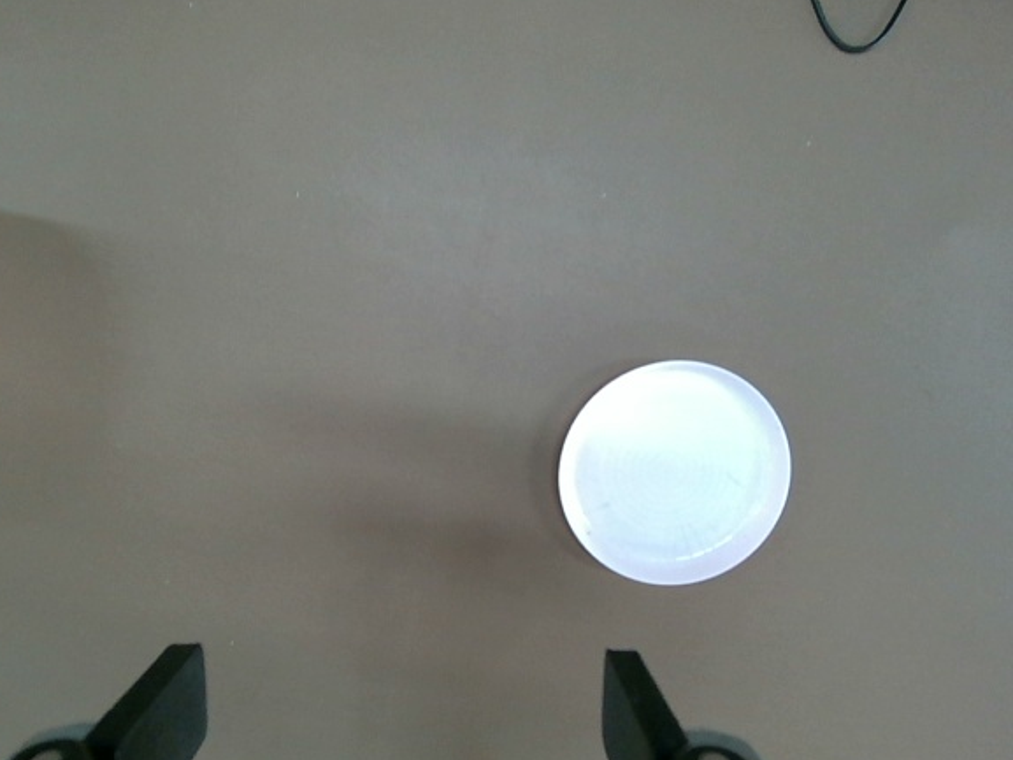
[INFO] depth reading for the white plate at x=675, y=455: 55.8 cm.
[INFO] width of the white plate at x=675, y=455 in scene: 18.7 cm.
